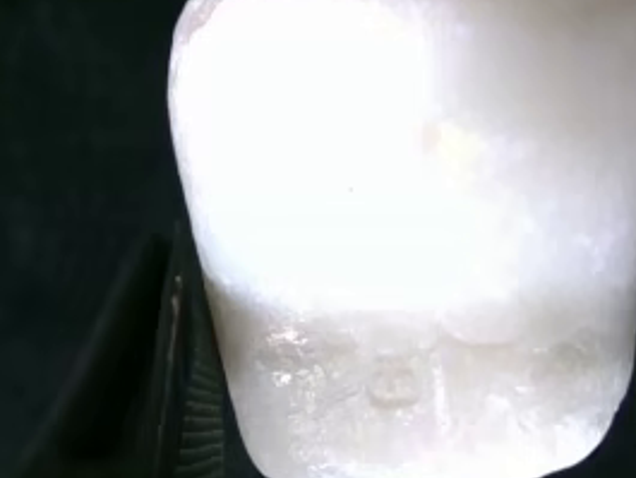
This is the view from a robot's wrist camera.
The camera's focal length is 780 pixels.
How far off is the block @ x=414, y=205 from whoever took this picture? The camera is 3.9 inches from the block @ x=414, y=205.
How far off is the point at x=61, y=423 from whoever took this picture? The camera is 3.5 inches from the point at x=61, y=423.
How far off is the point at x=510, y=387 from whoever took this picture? The camera is 4.5 inches from the point at x=510, y=387.
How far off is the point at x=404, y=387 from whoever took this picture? The camera is 4.5 inches from the point at x=404, y=387.
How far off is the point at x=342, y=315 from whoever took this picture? The camera is 4.3 inches from the point at x=342, y=315.
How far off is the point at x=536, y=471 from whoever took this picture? The camera is 4.9 inches from the point at x=536, y=471.
